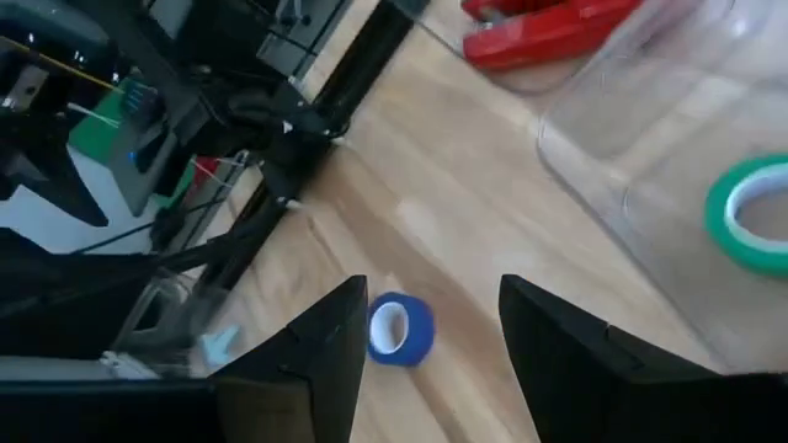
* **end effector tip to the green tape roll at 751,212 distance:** 0.22 meters.
